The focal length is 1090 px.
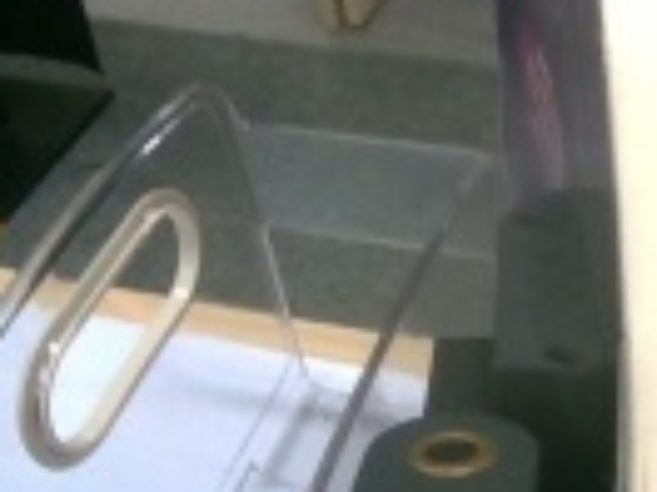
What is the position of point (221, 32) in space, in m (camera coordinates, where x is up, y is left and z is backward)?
(0.352, 0.167, -1.824)

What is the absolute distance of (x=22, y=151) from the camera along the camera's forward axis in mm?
1600

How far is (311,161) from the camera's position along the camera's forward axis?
12.87 inches

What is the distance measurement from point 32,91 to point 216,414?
1369 mm

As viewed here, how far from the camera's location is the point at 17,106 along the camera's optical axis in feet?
5.49

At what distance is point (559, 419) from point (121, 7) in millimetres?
1943

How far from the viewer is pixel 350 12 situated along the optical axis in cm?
177.5

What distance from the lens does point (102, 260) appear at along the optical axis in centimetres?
28.4

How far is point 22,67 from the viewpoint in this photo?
1.73 metres

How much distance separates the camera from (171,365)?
432mm

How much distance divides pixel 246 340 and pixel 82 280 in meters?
0.16

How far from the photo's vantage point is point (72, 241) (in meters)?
0.28

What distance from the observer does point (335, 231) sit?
336 mm

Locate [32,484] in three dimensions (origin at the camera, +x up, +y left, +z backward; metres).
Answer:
(-0.056, 0.067, -0.273)

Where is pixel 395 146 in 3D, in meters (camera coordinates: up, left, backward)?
(0.028, -0.020, -0.310)
